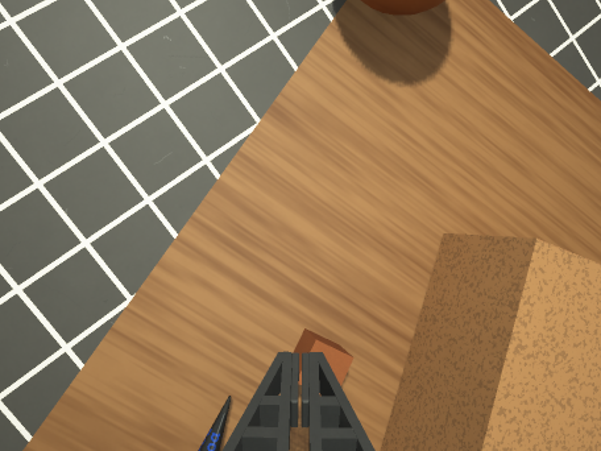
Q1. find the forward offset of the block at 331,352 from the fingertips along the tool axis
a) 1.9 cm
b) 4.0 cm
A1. b

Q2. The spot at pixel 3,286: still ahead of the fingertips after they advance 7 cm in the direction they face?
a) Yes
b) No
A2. b

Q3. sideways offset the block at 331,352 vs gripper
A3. Right: 1.3 cm.

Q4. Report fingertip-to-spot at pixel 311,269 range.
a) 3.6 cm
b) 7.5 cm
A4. b

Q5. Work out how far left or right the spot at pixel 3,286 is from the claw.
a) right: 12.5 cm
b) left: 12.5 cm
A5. b

